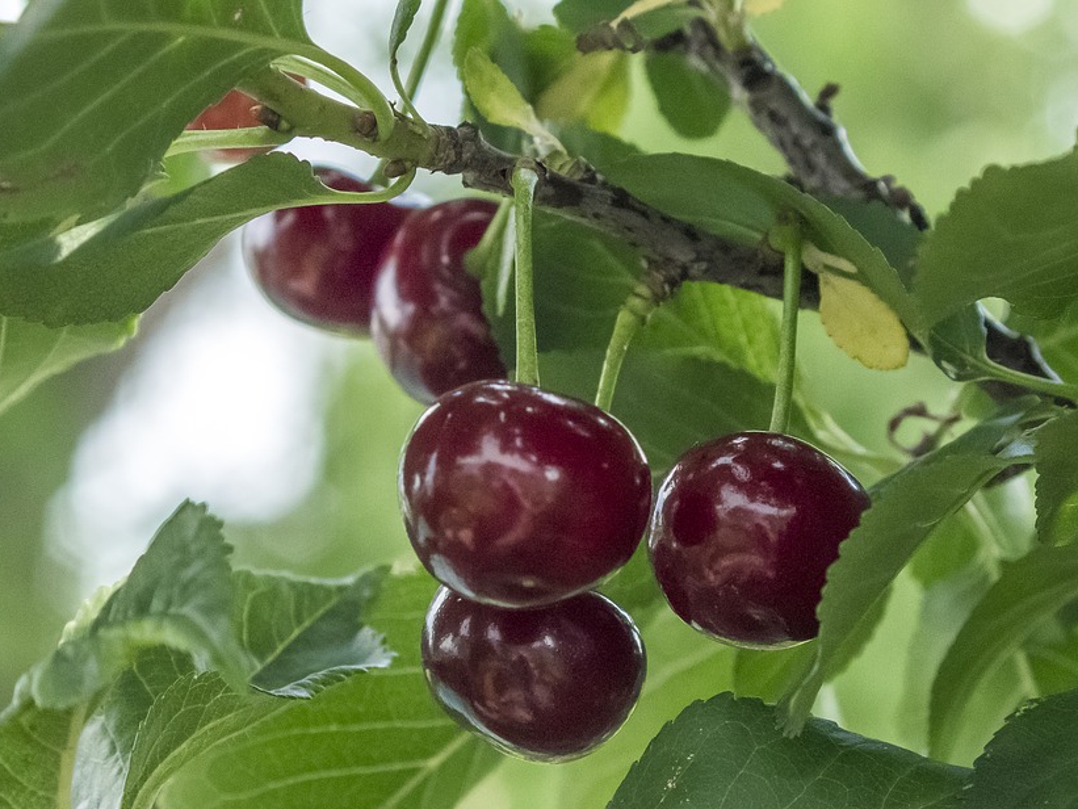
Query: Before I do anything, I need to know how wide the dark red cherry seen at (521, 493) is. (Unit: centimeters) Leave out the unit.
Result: 2.2
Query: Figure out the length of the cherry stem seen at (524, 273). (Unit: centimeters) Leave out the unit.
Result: 1.9
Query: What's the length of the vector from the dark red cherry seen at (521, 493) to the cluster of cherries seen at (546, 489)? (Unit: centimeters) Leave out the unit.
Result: 0.2
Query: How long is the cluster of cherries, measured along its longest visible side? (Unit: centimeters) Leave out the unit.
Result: 6.7
